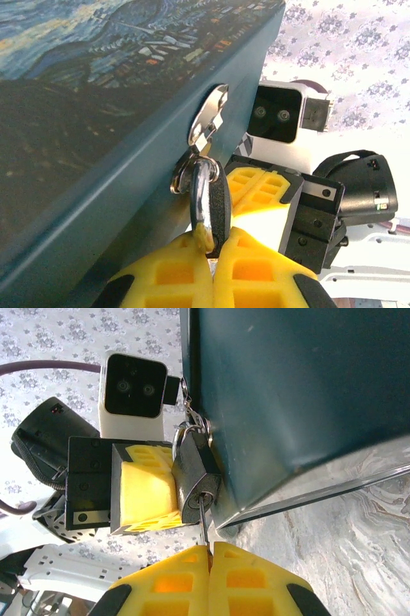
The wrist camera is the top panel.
measured distance the surface at (x=386, y=181) to the blue tin seen at (x=96, y=129)	0.251m
depth at the surface at (x=361, y=204)	0.232m
Euclidean distance the surface at (x=342, y=68) to the surface at (x=332, y=216)	0.529m
Distance (the surface at (x=373, y=266), the surface at (x=361, y=204))	0.178m
